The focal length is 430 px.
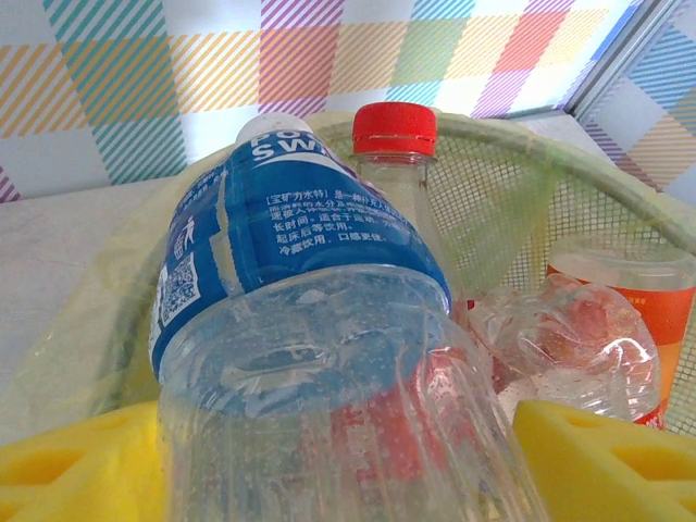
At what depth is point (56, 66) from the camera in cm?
36.5

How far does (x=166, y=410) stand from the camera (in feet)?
0.266

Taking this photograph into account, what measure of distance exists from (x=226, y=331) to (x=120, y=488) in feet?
0.101

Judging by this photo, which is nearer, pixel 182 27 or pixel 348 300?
pixel 348 300

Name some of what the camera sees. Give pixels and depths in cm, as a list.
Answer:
- yellow-green bag [511,185]: 22.9 cm
- blue label [310,241]: 8.4 cm

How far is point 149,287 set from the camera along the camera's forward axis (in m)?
0.134

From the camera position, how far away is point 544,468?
80mm

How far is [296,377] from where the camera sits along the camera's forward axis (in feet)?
0.243

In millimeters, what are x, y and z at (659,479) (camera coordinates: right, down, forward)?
(50, 34, 67)

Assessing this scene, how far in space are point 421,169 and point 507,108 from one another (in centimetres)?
64.1

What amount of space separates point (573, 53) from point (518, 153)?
1.927 feet

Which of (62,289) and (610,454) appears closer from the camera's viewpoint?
(610,454)

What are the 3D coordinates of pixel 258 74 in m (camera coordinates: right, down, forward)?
(-0.090, -0.202, 0.456)

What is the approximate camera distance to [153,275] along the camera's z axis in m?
0.136

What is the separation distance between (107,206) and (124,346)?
0.406 meters

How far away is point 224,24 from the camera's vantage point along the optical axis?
39.7 cm

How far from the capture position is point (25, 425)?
108 millimetres

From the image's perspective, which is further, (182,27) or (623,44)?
(623,44)
